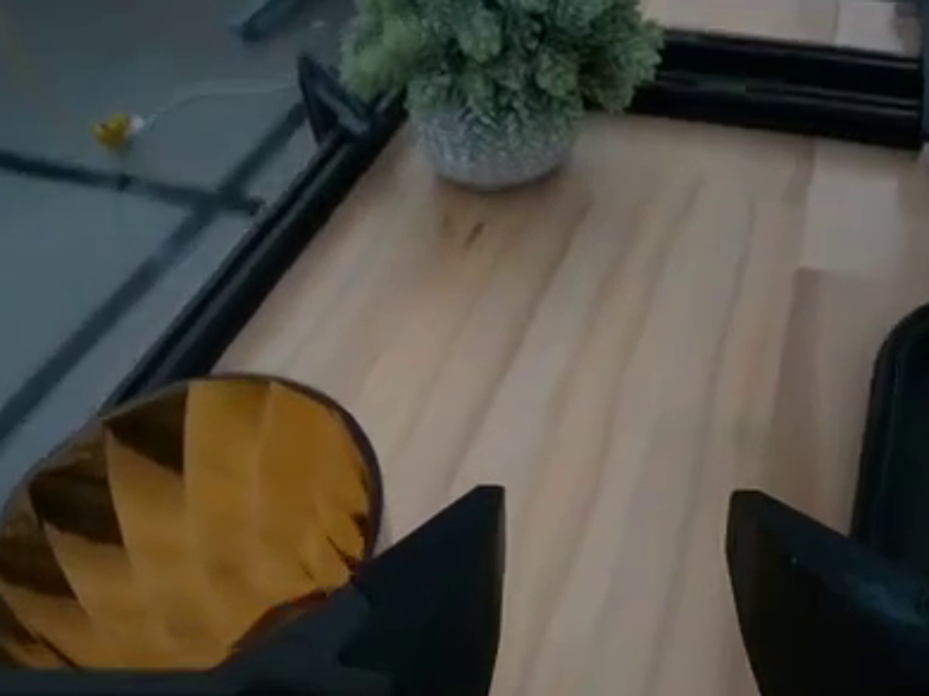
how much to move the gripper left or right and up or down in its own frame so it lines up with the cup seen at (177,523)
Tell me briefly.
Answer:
It's 11 cm left and 4 cm down.
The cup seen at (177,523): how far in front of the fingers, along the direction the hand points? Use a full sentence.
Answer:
Depth-wise, along the approach, the cup seen at (177,523) lies in front of the fingers by 8 cm.
